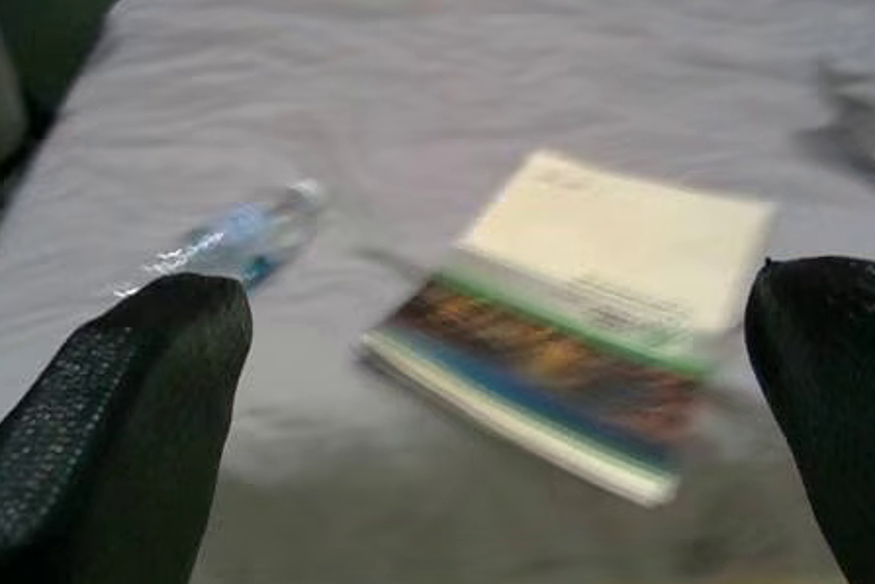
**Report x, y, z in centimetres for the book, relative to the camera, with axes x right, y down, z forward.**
(8.3, 6.2, 55.4)

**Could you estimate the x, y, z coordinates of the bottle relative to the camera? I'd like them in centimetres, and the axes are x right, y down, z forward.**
(-14.5, -0.1, 62.5)

